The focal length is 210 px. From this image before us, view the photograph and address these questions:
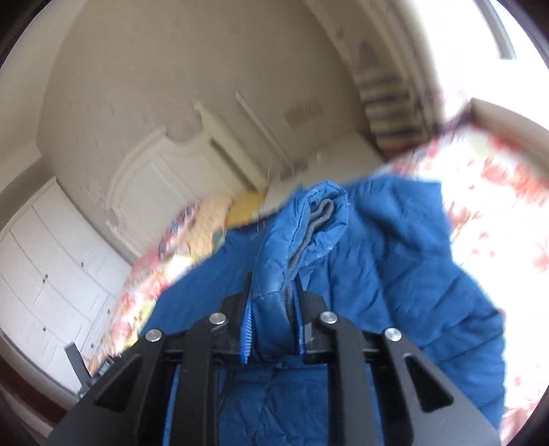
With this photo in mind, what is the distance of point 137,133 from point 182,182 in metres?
0.43

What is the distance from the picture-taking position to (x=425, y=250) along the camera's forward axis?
0.13 meters

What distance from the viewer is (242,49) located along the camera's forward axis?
2.259 feet

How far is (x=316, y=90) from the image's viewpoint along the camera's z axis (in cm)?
77.2

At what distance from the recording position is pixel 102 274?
58.86 inches

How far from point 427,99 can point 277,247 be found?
338 millimetres

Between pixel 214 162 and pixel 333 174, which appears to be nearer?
pixel 333 174

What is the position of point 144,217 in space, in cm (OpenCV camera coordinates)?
(-94.3, -6.1, 134.4)

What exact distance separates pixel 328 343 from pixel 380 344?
20mm

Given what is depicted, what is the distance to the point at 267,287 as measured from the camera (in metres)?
0.10

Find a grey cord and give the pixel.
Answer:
(308,233)

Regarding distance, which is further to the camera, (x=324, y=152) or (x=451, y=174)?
(x=324, y=152)

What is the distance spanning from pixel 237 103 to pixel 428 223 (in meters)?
0.95

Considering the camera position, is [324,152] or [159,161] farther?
[159,161]

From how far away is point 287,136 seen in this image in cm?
92.7

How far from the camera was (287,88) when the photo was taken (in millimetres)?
786

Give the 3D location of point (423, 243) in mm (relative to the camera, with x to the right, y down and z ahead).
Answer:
(119, 14, 138)

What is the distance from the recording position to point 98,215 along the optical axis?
1.45 metres
